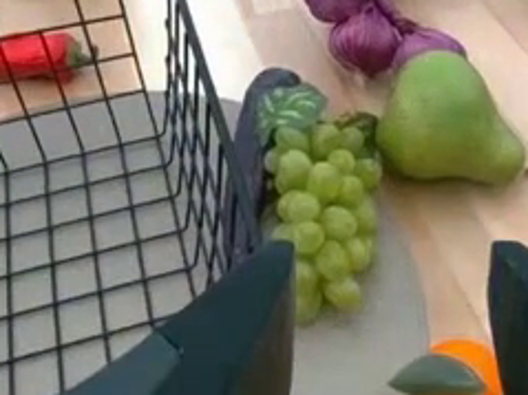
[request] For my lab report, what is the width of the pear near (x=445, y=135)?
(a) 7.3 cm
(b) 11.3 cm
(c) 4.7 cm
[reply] a
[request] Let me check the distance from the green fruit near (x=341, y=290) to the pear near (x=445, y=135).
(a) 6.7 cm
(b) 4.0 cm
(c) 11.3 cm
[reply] c
